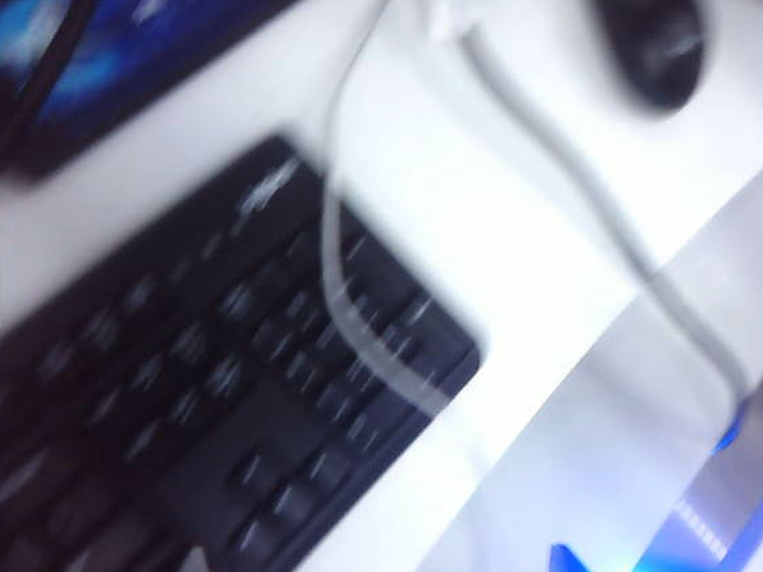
**Question:** what's the side-to-side gap from the fingers to the Logitech keyboard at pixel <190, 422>
**Answer:** Left 3.5 inches.

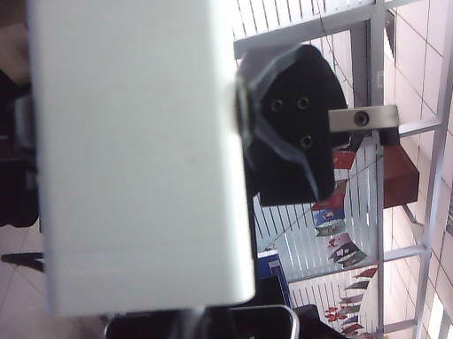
**Question:** what's the side-to-side gap from the fingers to the white charger block at pixel <106, 47>
**Answer:** Left 0.6 inches.

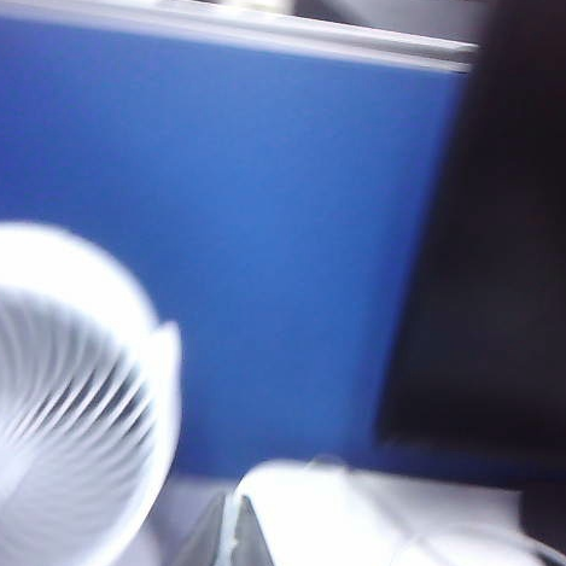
**Question:** what's the side-to-side gap from the fingers to the white fan
**Answer:** Left 4.8 inches.

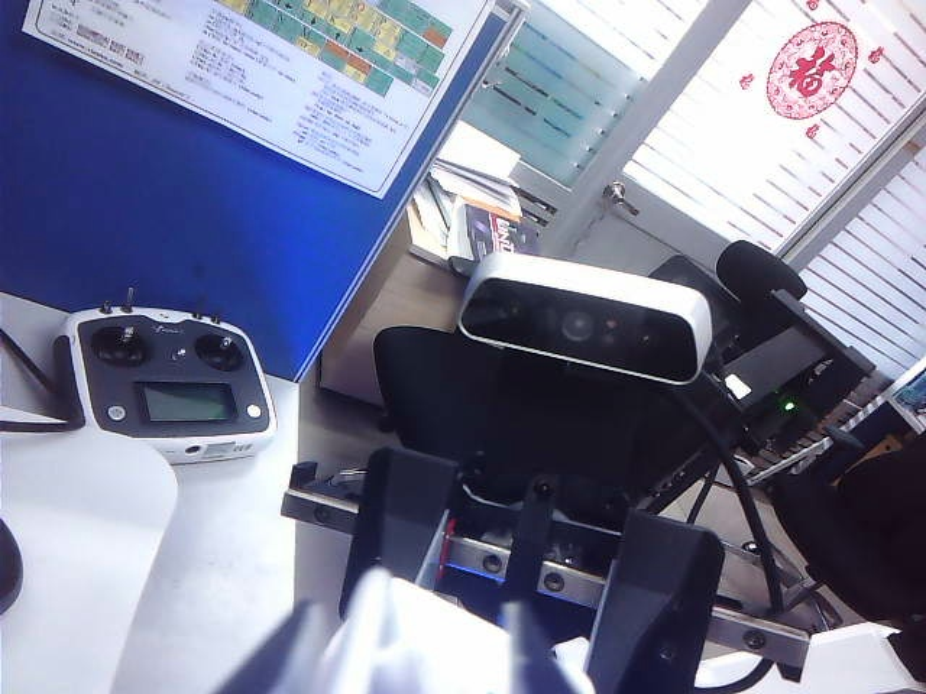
**Question:** what's the side-to-side gap from the fingers to the black mouse
**Answer:** Left 10.0 inches.

